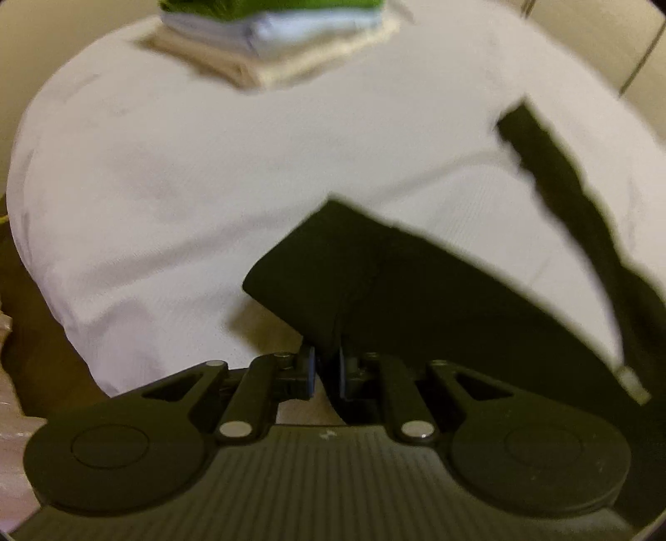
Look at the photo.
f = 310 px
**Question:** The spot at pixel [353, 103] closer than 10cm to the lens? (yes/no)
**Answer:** No

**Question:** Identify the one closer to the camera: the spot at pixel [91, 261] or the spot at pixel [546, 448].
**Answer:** The spot at pixel [546, 448]

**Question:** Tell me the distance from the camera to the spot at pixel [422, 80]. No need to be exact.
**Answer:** 33cm

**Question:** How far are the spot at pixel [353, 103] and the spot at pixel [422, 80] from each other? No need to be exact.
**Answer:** 13cm

